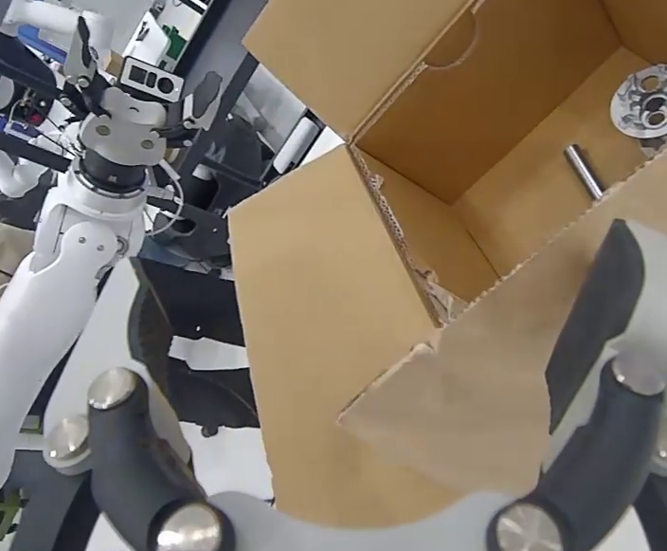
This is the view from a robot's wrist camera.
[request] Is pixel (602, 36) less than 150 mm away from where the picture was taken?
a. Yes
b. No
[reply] b. No
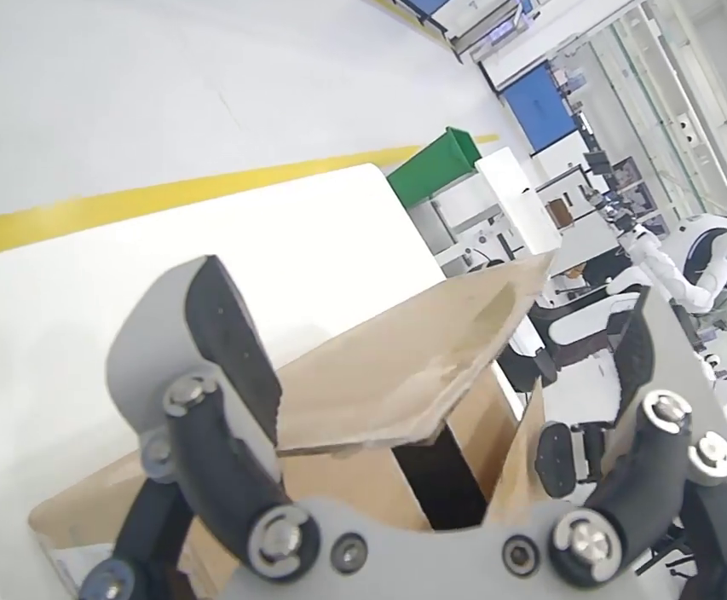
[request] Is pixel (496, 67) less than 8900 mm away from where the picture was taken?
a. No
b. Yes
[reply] b. Yes
